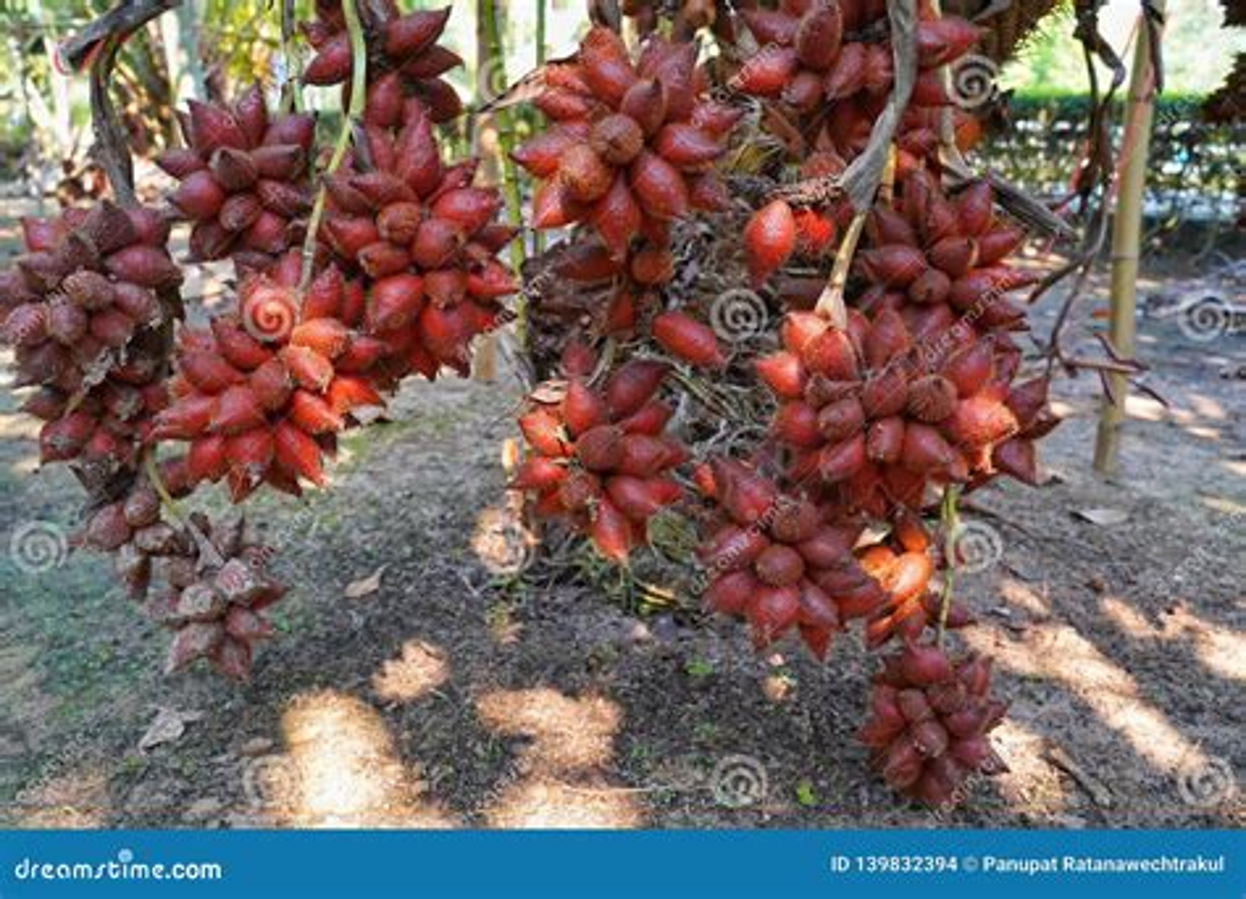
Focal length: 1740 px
Point (306, 22) lies at roughly 1.70 meters from the camera.
The distance between the lens and point (282, 293) is 1.48 meters.
Of the hanging fruit bunch at (626, 164) and point (216, 582), the shallower in depth is the hanging fruit bunch at (626, 164).
